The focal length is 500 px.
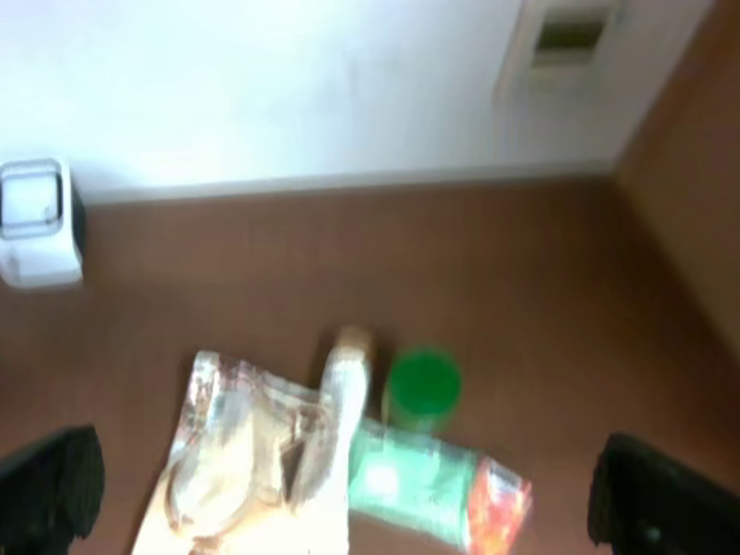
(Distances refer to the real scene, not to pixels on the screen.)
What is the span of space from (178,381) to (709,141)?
2.308 ft

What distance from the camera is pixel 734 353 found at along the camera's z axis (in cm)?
62.5

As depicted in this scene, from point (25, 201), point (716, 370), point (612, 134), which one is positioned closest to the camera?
point (25, 201)

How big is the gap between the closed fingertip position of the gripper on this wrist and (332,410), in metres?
0.404

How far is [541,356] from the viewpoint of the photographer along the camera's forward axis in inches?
23.39

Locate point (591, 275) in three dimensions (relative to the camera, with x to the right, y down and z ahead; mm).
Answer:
(291, -3, 679)

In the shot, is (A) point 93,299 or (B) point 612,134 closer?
(A) point 93,299

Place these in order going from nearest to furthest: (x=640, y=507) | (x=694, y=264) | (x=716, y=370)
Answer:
1. (x=640, y=507)
2. (x=716, y=370)
3. (x=694, y=264)

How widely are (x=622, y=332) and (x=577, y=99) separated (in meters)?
0.320

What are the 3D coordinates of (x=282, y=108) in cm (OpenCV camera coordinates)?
(-11.1, -21.4, 62.6)

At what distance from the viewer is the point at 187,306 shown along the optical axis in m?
0.588

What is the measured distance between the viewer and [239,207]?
694 mm

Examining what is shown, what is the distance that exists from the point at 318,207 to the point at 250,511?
41.4 cm

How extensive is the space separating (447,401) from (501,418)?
0.119 metres

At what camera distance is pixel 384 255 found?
0.665 meters

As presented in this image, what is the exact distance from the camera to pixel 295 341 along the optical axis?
0.574 metres

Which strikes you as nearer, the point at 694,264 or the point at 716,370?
the point at 716,370

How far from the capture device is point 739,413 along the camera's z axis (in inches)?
22.67

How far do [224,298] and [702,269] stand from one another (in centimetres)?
61.5

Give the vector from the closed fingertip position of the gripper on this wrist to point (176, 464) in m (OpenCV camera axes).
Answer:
(-0.176, 0.142, 0.366)

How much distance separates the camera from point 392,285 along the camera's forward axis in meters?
0.636

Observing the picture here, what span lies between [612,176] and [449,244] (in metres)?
0.319

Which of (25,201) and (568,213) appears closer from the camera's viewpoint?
(25,201)

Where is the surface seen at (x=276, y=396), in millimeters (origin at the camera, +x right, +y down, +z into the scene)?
(-93, 118, 492)

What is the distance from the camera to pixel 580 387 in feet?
1.888

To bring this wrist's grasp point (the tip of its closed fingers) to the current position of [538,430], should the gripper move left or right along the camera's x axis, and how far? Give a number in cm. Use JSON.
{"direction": "right", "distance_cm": 18.4}

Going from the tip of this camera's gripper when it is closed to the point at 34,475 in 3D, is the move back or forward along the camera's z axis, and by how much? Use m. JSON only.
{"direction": "back", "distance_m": 0.023}
